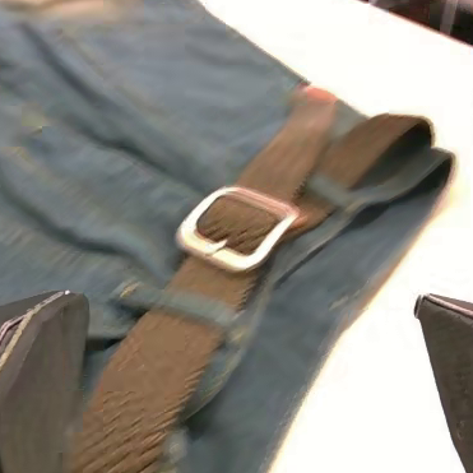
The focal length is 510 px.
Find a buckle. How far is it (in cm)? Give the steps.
Location: (193, 241)
Edge pixels: (195, 209), (276, 245)
Apparent size = √((276 − 195)² + (245 − 209)²) = 89 px
Actual size ≈ 4.5 cm
Distance = focal length × actual size ÷ apparent size = 510 × 4.5 ÷ 89 = 25.8 cm
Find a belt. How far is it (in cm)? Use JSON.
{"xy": [235, 228], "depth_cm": 24.6}
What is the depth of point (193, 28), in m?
0.45
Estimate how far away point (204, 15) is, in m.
0.47
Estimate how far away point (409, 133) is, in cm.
33.9
